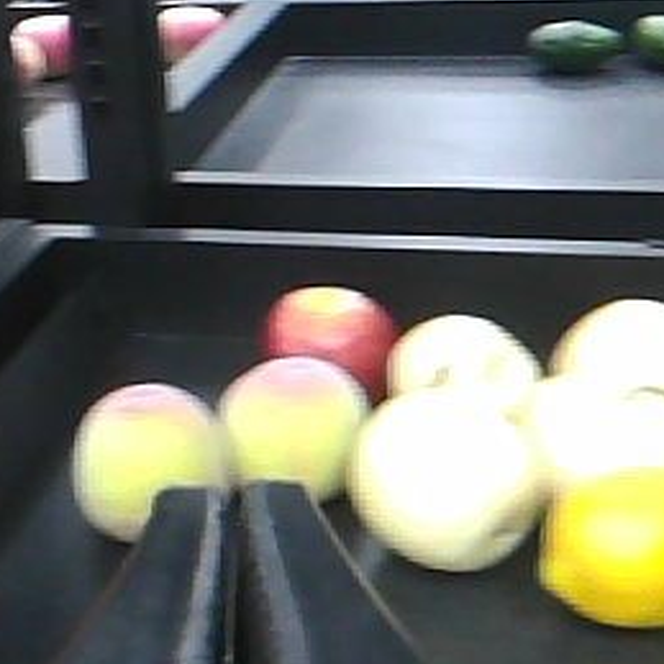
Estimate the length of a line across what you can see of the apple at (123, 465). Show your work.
Actual size ≈ 7.7 cm
Opposite edges: (74, 492), (214, 416)
Size in pixels = √((214 − 74)² + (492 − 416)²) = 159 px
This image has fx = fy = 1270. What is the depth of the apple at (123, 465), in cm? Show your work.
Distance = focal length × actual size / size in pixels = 1270 × 7.7 / 159 = 61.5 cm
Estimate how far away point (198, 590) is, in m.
0.10
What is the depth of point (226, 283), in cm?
83.9
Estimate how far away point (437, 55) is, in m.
1.56
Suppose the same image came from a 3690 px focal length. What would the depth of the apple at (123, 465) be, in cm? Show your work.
Distance = focal length × actual size / size in pixels = 3690 × 7.7 / 159 = 178.7 cm
